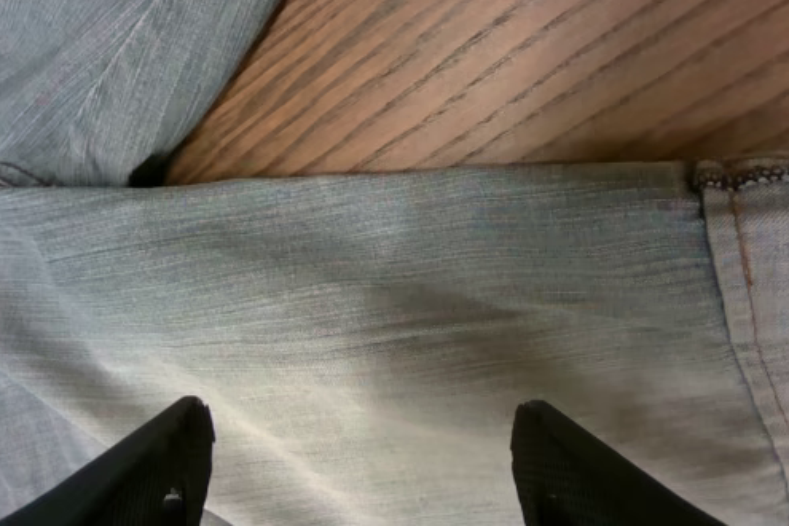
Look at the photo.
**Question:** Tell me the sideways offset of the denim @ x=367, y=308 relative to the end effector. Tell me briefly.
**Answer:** Estimate: 0.2 centimetres right.

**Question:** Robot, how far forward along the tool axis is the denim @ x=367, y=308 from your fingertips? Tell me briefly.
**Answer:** 9.1 centimetres ahead.

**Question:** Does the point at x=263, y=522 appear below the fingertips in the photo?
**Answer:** Yes.

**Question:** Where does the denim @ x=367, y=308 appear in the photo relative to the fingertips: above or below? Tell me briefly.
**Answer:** The denim @ x=367, y=308 appears above the fingertips in the photo.

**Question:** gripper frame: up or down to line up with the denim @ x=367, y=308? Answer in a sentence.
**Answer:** It's down in the gripper's frame.

